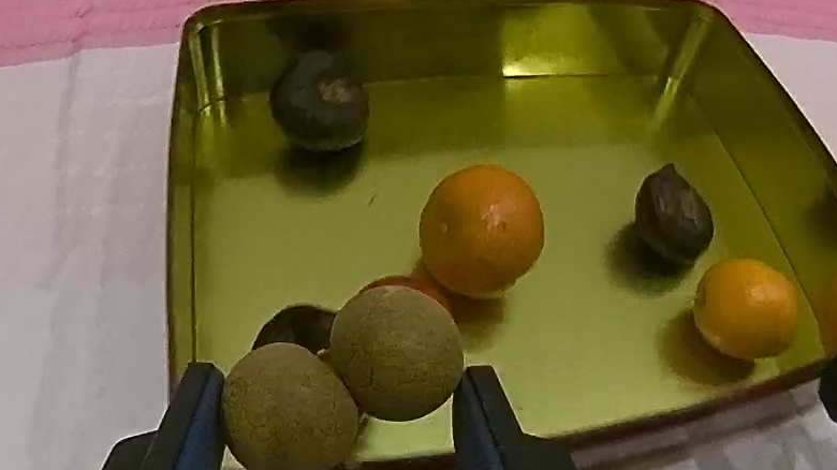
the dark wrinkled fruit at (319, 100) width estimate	4 centimetres.
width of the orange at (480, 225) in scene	4 centimetres.
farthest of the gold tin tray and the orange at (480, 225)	The gold tin tray.
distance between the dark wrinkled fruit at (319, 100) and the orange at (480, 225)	8 centimetres.
